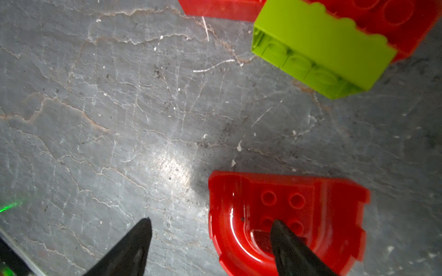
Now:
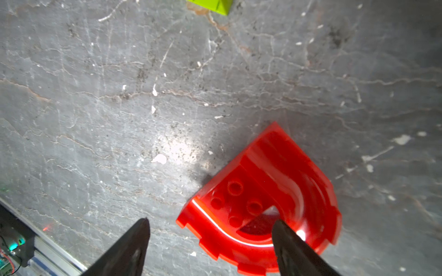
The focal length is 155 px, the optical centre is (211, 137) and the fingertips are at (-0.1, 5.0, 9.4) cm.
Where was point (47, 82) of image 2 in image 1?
[110, 112]
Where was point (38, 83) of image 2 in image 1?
[99, 111]
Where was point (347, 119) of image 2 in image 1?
[435, 210]
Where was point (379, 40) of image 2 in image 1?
out of view
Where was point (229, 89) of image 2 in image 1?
[322, 160]
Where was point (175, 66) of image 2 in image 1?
[268, 129]
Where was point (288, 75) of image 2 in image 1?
[382, 161]
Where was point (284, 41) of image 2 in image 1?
[383, 132]
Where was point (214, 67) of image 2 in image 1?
[310, 139]
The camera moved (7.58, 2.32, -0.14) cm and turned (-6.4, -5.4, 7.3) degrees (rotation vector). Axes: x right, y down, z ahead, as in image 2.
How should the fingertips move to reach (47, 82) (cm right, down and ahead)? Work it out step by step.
Match in image 1: (110, 112)
Lens distortion: small
Corrected for the turn = (110, 112) rotated by (6.4, 5.4, -7.3) degrees = (125, 108)
Parallax in x = 125 - 47 = 78 px
Pixels from centre = 125 - 211 = -86 px
Depth = (focal length * move right - pixels from centre * move ahead) / parallax = (155 * 7.58 - (-86) * (-0.14)) / 78 = (1174.9 - 12.04) / 78 = 1162.86 / 78 = 14.9 cm
Right of the camera ≈ -15.8 cm
Down from the camera ≈ -5.0 cm
Offset = (right, down, depth) - fingertips = (-15.8, -5.0, 14.9) - (-0.1, 5.0, 9.4) = (-15.7, -10.0, 5.5) cm
Between the fingers? no
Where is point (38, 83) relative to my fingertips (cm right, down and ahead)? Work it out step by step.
Match in image 1: (99, 111)
Lens distortion: small
Corrected for the turn = (99, 111) rotated by (6.4, 5.4, -7.3) degrees = (115, 108)
Parallax in x = 115 - 38 = 77 px
Pixels from centre = 115 - 211 = -96 px
Depth = (focal length * move right - pixels from centre * move ahead) / parallax = (155 * 7.58 - (-96) * (-0.14)) / 77 = (1174.9 - 13.44) / 77 = 1161.46 / 77 = 15.1 cm
Right of the camera ≈ -16.9 cm
Down from the camera ≈ -5.0 cm
Offset = (right, down, depth) - fingertips = (-16.9, -5.0, 15.1) - (-0.1, 5.0, 9.4) = (-16.8, -10.0, 5.7) cm
Between the fingers? no
